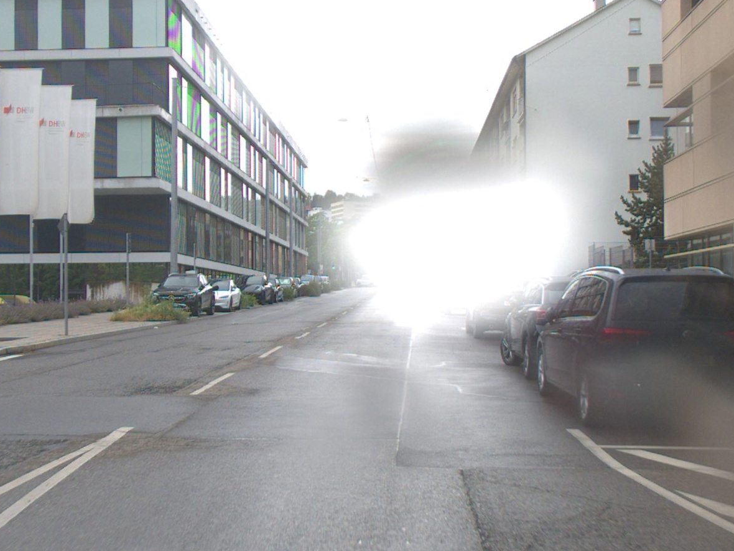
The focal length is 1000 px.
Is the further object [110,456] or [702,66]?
[702,66]

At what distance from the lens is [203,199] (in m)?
64.5

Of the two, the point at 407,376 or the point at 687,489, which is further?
the point at 407,376

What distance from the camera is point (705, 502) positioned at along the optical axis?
7.04 meters

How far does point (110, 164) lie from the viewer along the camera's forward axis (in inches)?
2082

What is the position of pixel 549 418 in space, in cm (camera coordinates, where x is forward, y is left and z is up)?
(1127, -204, -152)

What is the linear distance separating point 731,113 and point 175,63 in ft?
117

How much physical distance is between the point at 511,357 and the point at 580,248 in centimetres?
3713

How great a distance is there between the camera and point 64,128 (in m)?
35.1

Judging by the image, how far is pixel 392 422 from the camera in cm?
1103

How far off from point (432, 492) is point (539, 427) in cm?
354

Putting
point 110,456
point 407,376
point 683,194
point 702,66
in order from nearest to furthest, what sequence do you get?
point 110,456 → point 407,376 → point 702,66 → point 683,194

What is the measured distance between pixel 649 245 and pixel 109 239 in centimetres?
3006

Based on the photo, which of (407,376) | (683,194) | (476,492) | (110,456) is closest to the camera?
(476,492)

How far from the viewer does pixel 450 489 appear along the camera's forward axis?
736 cm

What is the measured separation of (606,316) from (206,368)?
344 inches

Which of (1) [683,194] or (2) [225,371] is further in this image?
(1) [683,194]

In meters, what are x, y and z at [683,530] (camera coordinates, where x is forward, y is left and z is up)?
(6.27, -1.96, -1.50)

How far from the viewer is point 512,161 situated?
6153 cm

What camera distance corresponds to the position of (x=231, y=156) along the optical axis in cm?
7544

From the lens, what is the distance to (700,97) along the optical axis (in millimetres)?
29663

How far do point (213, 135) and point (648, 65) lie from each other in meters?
29.1

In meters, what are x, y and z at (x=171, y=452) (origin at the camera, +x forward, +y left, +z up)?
(8.90, 1.74, -1.51)
